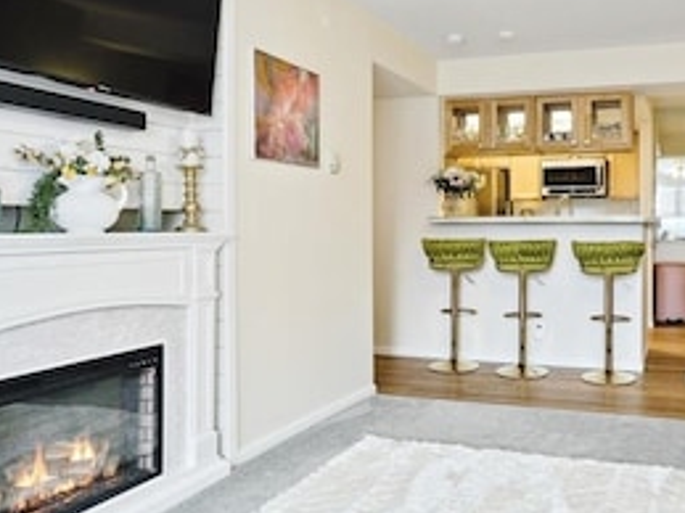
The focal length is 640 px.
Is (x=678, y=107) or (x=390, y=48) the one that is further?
(x=678, y=107)

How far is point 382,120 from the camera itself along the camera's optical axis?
540cm

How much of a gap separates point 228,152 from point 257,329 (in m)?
0.85

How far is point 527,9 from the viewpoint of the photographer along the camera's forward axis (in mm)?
3653

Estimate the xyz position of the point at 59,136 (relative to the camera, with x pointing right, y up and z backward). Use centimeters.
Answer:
(-93, 45, -260)

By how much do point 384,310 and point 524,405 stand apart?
1940 mm

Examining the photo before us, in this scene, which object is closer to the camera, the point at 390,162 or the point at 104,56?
the point at 104,56

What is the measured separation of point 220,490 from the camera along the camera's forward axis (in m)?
2.90

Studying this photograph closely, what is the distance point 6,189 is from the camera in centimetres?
245

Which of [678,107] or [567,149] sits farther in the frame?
[678,107]

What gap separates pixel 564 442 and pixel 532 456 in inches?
11.4

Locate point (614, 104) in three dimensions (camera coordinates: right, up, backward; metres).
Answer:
(2.16, 1.21, -4.60)

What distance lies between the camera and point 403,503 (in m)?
2.46

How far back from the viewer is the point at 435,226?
5.15 metres

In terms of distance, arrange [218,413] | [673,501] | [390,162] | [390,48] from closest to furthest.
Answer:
[673,501]
[218,413]
[390,48]
[390,162]

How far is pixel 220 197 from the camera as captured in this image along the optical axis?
10.1 ft

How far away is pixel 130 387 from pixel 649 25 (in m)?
3.52

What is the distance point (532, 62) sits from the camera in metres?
4.70

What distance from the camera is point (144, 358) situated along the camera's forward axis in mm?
2787

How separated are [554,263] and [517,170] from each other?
138 centimetres

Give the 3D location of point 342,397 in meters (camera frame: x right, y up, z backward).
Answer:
(0.07, -0.80, -3.95)

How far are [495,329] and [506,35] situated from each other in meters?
2.24

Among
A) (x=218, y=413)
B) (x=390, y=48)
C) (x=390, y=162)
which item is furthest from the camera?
(x=390, y=162)
